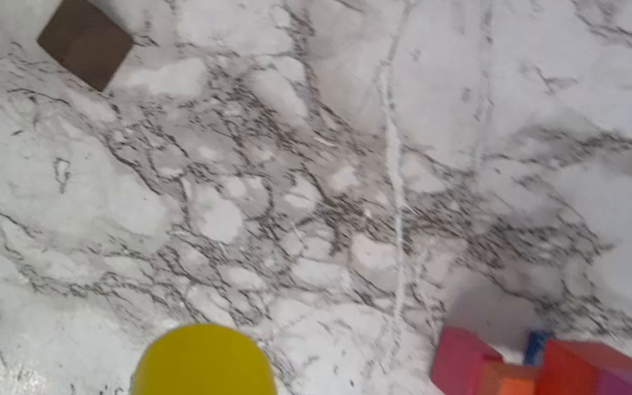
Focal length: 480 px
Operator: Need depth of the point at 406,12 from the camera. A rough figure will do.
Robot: 10 inches
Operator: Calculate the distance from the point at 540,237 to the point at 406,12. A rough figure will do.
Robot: 6 inches
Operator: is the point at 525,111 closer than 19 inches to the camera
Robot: yep
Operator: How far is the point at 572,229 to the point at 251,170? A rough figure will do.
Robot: 7 inches
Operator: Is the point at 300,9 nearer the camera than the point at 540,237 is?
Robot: yep
